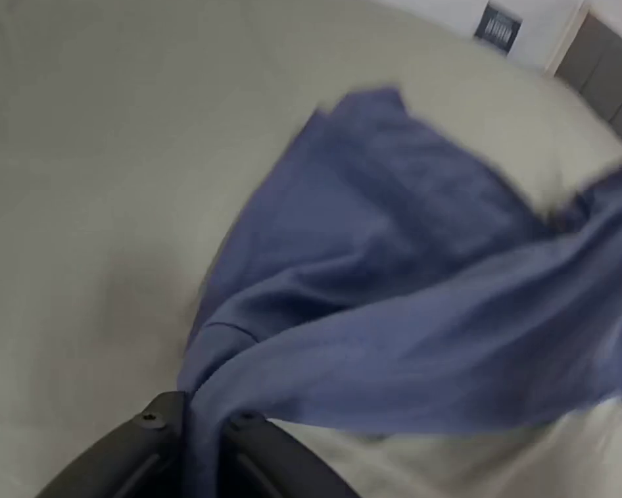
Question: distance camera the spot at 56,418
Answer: Estimated at 15.8 cm.

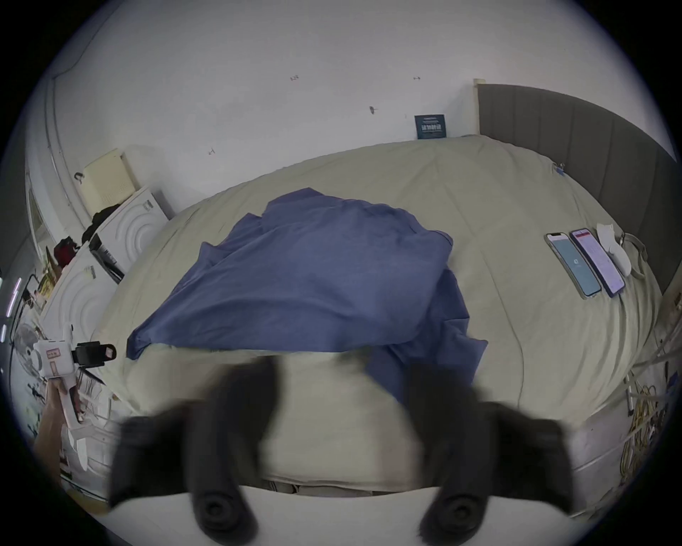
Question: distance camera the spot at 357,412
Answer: Estimated at 17.5 cm.

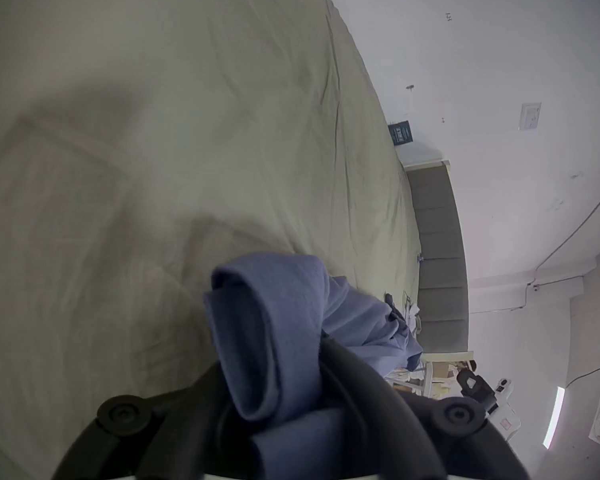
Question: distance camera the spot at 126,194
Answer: Estimated at 6.9 cm.

